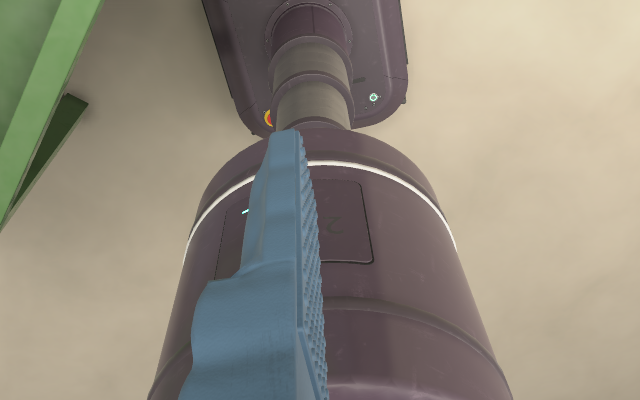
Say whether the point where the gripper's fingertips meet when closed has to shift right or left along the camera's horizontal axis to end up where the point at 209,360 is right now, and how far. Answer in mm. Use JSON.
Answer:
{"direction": "left", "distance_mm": 18}

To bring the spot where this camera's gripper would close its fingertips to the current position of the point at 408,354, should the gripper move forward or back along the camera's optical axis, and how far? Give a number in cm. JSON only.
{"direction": "forward", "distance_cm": 16.5}

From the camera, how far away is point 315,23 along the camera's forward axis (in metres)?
1.164

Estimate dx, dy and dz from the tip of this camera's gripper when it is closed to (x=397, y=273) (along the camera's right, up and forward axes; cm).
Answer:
(6.1, -6.4, 23.3)

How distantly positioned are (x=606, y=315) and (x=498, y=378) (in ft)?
6.307

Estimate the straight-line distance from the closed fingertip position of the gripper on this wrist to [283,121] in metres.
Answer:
0.689

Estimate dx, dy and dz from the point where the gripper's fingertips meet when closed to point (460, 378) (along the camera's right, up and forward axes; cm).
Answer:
(9.2, -12.2, 16.9)

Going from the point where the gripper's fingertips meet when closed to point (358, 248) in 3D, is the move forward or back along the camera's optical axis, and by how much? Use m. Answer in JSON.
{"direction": "forward", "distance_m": 0.243}

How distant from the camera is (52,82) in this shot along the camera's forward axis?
0.667 metres

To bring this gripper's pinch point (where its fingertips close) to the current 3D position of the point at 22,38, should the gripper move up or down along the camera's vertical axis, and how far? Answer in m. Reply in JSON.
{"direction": "up", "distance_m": 0.173}

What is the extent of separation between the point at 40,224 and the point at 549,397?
196.8cm

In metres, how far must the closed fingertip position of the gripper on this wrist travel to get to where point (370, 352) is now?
0.192

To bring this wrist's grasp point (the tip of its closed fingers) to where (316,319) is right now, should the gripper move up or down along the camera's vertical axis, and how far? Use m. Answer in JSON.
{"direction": "down", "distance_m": 0.039}

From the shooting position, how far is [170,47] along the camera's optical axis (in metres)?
1.528

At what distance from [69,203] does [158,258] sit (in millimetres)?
318

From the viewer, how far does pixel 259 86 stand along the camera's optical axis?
1.383 metres

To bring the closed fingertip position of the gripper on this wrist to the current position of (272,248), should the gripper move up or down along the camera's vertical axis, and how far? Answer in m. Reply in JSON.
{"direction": "down", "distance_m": 0.021}

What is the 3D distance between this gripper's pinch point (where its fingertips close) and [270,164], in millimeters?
30

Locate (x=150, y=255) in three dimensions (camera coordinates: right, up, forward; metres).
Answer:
(-0.542, -0.177, 1.891)

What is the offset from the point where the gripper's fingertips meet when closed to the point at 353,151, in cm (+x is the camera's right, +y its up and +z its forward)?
(3.7, 3.8, 38.1)
